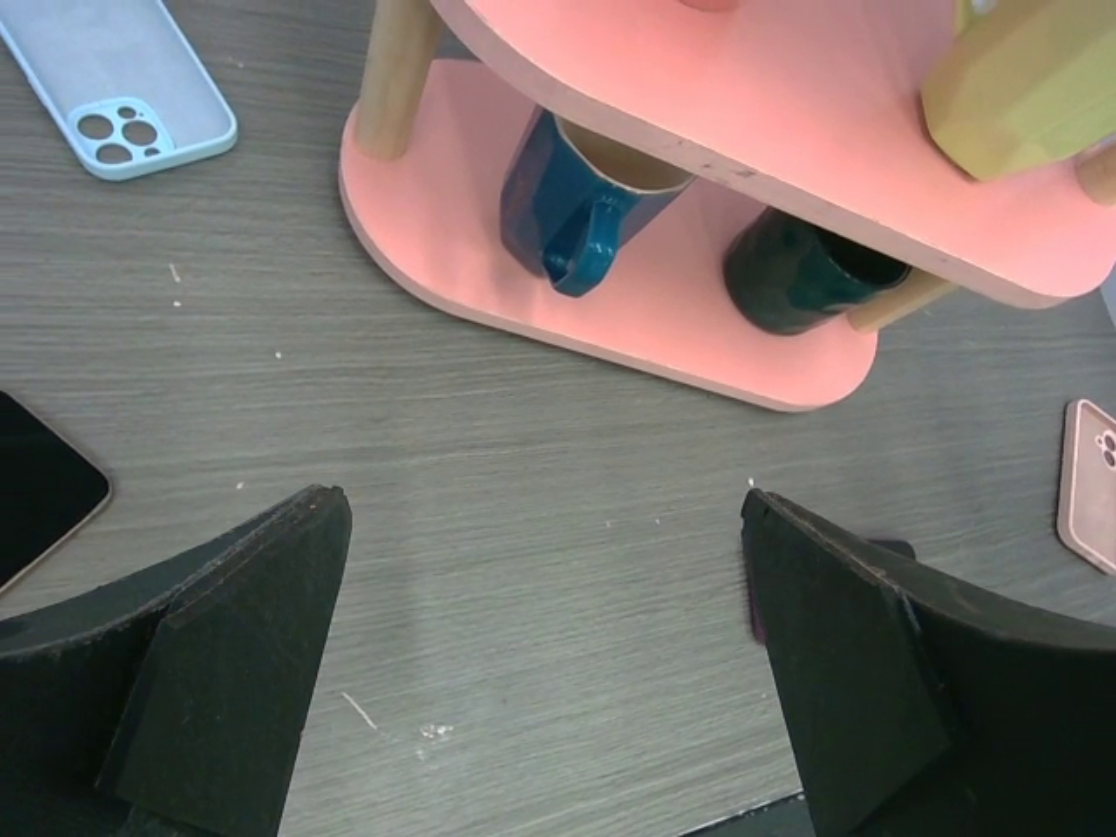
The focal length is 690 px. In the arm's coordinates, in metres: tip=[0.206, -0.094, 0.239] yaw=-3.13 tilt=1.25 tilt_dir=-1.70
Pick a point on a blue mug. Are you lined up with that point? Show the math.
Blue mug: pixel (569, 203)
Going straight down, the gripper lands at: (381, 598)
Gap right in the image ≈ 0.056 m
Gap up in the image ≈ 0.174 m
Image right, in the arm's axes = (cos(yaw), sin(yaw)) = (cos(-3.13), sin(-3.13)) = (-1.000, -0.012)
Image up, in the arm's axes = (-sin(yaw), cos(yaw)) = (0.012, -1.000)
Move = gap right * image right + gap up * image up = 0.056 * (-1.000, -0.012) + 0.174 * (0.012, -1.000) = (-0.054, -0.175) m
Target = tip + move = (0.206, -0.094) + (-0.054, -0.175) = (0.152, -0.269) m
Length of the move = sqrt((-0.054)^2 + (-0.175)^2) = 0.183 m
Lined up (within 0.02 m)? 0.183 >= 0.02, so no
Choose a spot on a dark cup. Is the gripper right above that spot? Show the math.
Dark cup: pixel (802, 278)
Going straight down, the gripper lands at: (381, 598)
Gap right in the image ≈ 0.217 m
Gap up in the image ≈ 0.183 m
Image right, in the arm's axes = (cos(yaw), sin(yaw)) = (cos(-3.13), sin(-3.13)) = (-1.000, -0.012)
Image up, in the arm's axes = (-sin(yaw), cos(yaw)) = (0.012, -1.000)
Move = gap right * image right + gap up * image up = 0.217 * (-1.000, -0.012) + 0.183 * (0.012, -1.000) = (-0.215, -0.186) m
Target = tip + move = (0.206, -0.094) + (-0.215, -0.186) = (-0.009, -0.280) m
Length of the move = sqrt((-0.215)^2 + (-0.186)^2) = 0.284 m
Lined up (within 0.02 m)? 0.284 >= 0.02, so no
